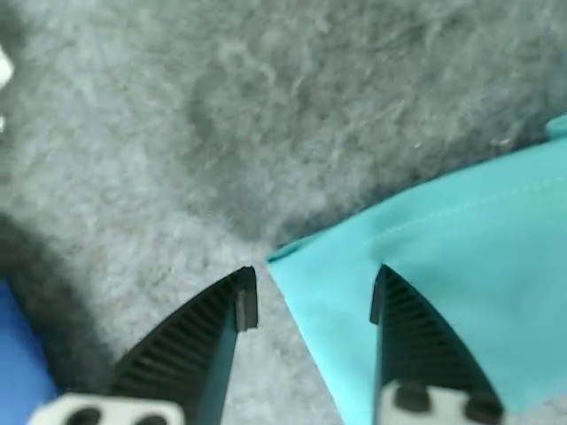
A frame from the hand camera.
more distant of the spot at pixel (191, 369) / the spot at pixel (526, 278): spot at pixel (526, 278)
the spot at pixel (116, 134) distance to camera (cm): 11.1
the spot at pixel (293, 321) depth estimate (cm): 14.8
